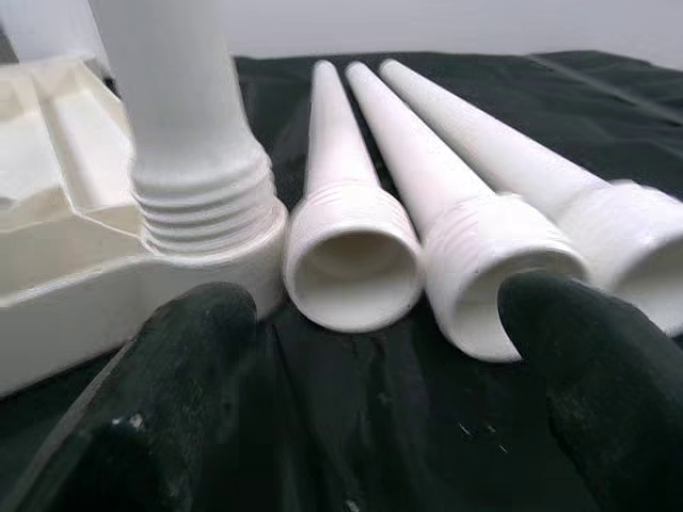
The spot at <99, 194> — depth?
From where the picture was taken, the spot at <99, 194> is about 25.9 cm away.
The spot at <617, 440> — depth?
From where the picture was taken, the spot at <617, 440> is about 6.4 cm away.
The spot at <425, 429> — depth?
From where the picture was taken, the spot at <425, 429> is about 12.5 cm away.
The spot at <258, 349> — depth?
From where the picture was taken, the spot at <258, 349> is about 14.9 cm away.
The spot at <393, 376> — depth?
From where the picture was taken, the spot at <393, 376> is about 14.2 cm away.
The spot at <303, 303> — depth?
From where the picture was taken, the spot at <303, 303> is about 16.1 cm away.
